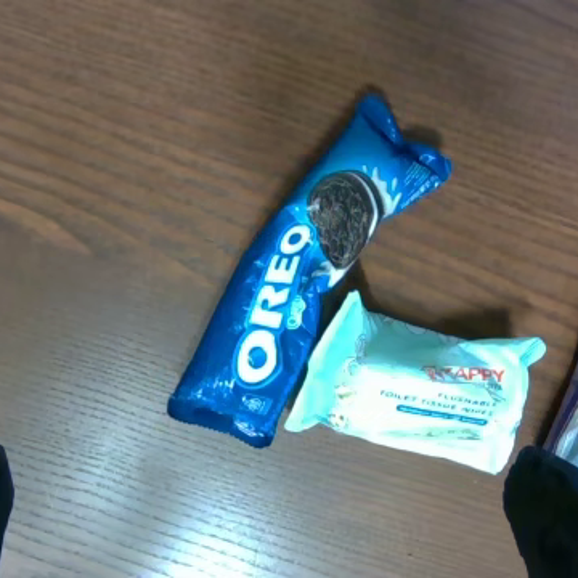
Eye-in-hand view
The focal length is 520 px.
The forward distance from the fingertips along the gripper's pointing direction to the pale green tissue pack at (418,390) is 6 in.
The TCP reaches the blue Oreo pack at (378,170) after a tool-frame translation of 2 in right, 0 in up and 8 in forward.
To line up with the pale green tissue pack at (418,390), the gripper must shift right.
